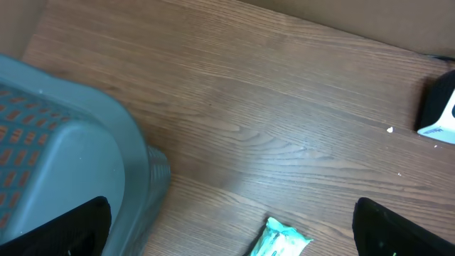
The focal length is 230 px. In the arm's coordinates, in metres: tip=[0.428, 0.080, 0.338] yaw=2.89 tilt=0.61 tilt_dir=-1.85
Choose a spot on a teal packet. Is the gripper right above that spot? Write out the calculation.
Teal packet: at (281, 242)
Going straight down, the gripper lands at: (224, 173)
Offset right in the picture ≈ 0.098 m
Offset up in the picture ≈ -0.111 m
Picture right, in the arm's axes = (cos(yaw), sin(yaw)) = (cos(2.89), sin(2.89)) = (-0.969, 0.249)
Picture up, in the arm's axes = (-sin(yaw), cos(yaw)) = (-0.249, -0.969)
Move = offset right × picture right + offset up × picture up = 0.098 × (-0.969, 0.249) + (-0.111) × (-0.249, -0.969) = (-0.067, 0.132) m
Target = tip + move = (0.428, 0.080) + (-0.067, 0.132) = (0.361, 0.212) m
Distance to move = √((-0.067)² + 0.132²) = 0.148 m
Lined up (within 0.02 m)? 0.148 ≥ 0.02, so no
